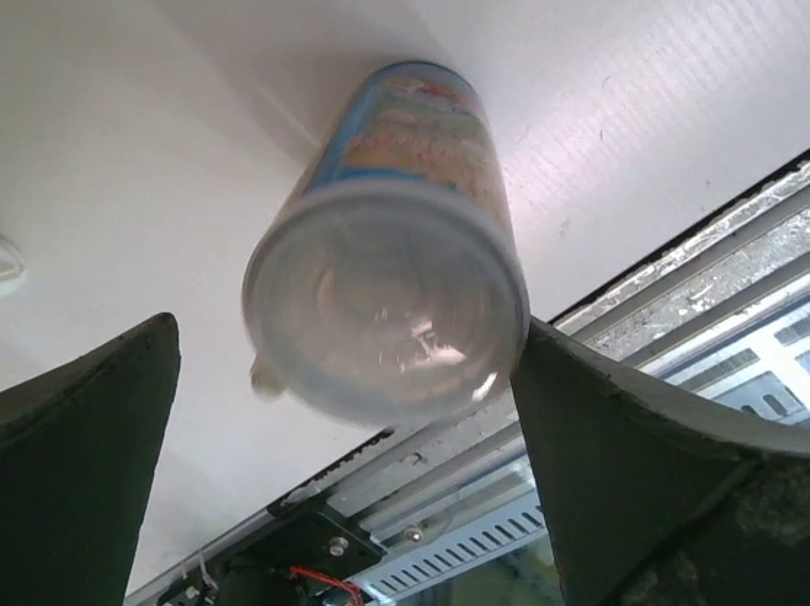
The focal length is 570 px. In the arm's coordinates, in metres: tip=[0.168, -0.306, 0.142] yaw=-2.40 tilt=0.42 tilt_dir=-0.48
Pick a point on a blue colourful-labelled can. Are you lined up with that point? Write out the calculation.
Blue colourful-labelled can: pixel (389, 279)
Going straight down, the gripper lands at: (340, 328)
Offset right in the image ≈ 0.013 m
Offset up in the image ≈ 0.025 m
Image right, in the arm's axes = (cos(yaw), sin(yaw)) = (cos(-2.40), sin(-2.40)) = (-0.737, -0.675)
Image up, in the arm's axes = (-sin(yaw), cos(yaw)) = (0.675, -0.737)
Move = offset right * image right + offset up * image up = 0.013 * (-0.737, -0.675) + 0.025 * (0.675, -0.737) = (0.007, -0.027) m
Goal = tip + move = (0.168, -0.306) + (0.007, -0.027) = (0.175, -0.333) m
Distance to move = sqrt(0.007^2 + (-0.027)^2) = 0.028 m
Lined up (within 0.02 m)? 0.028 >= 0.02, so no
